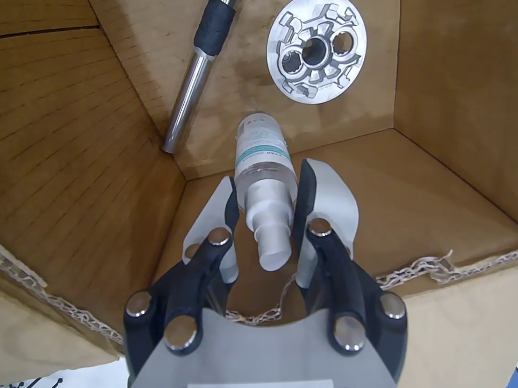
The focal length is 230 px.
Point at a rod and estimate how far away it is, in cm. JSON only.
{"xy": [214, 27], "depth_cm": 16.3}
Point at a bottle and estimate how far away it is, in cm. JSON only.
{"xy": [268, 191], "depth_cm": 10.9}
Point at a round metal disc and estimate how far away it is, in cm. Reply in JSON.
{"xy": [318, 37], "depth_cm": 18.2}
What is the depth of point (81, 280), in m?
0.12
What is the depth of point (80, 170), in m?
0.13
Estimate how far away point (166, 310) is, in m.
0.07
